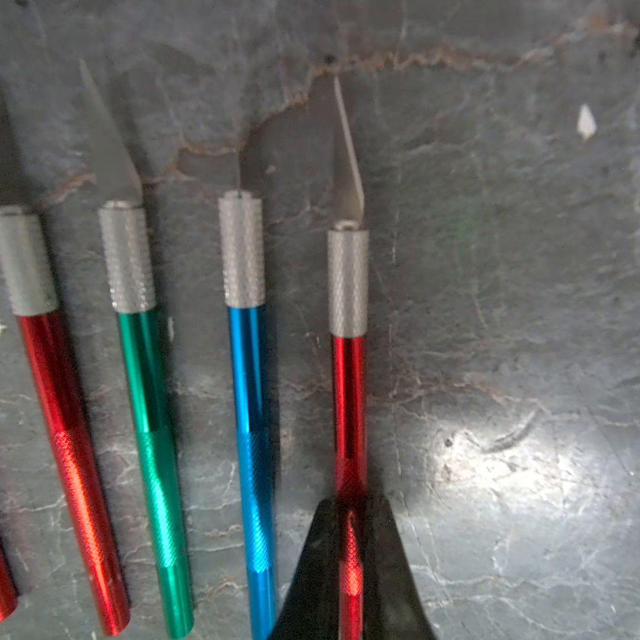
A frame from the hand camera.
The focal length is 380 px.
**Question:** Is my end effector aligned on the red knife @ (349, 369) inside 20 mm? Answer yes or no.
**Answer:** no

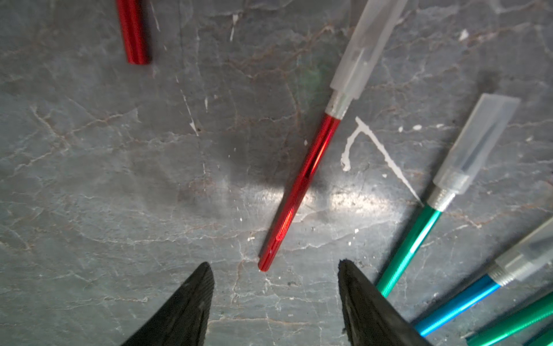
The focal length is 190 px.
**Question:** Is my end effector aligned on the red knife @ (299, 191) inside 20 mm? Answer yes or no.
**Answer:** no

